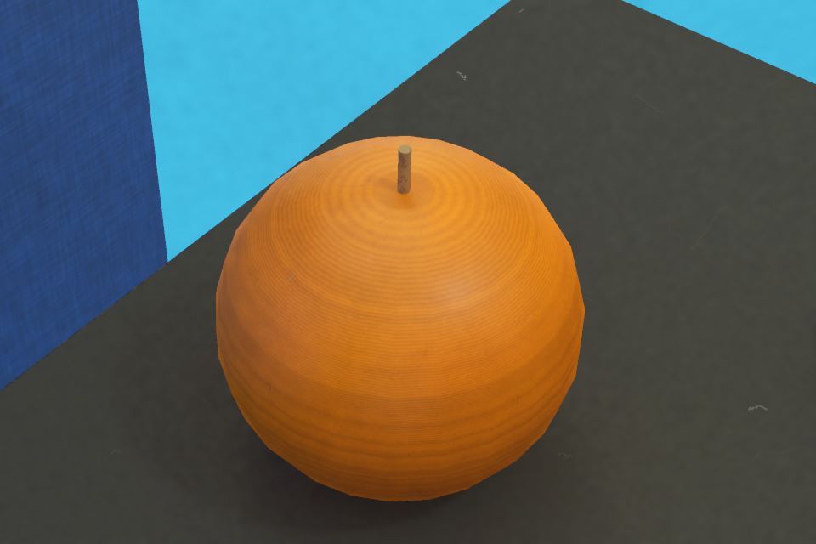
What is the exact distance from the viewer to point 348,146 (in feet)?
1.02

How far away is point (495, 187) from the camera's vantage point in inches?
11.82

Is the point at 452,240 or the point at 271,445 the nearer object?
the point at 452,240

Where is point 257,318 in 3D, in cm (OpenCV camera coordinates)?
(-2.9, 0.9, 29.1)

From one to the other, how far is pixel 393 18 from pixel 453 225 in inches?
59.44

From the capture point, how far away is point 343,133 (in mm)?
415

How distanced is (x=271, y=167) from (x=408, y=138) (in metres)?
1.27

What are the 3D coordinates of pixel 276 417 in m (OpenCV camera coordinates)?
(-0.025, 0.028, 0.295)

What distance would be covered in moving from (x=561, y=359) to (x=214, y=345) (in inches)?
3.79

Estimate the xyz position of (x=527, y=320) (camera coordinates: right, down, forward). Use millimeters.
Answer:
(23, 9, 289)

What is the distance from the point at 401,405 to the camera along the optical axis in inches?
11.13

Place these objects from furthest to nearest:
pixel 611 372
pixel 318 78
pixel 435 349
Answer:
1. pixel 318 78
2. pixel 611 372
3. pixel 435 349

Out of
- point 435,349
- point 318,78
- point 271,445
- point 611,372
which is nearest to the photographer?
point 435,349

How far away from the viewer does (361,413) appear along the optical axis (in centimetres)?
28.5

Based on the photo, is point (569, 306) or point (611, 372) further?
point (611, 372)

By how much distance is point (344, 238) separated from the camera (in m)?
0.29

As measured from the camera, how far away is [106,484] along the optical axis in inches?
12.93

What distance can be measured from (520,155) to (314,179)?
0.399 feet

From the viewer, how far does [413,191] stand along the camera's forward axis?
0.960 feet

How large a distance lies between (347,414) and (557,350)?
0.04 meters

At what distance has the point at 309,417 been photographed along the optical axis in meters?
0.29

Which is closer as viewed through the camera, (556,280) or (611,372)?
(556,280)

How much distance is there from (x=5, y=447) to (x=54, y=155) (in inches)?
13.06
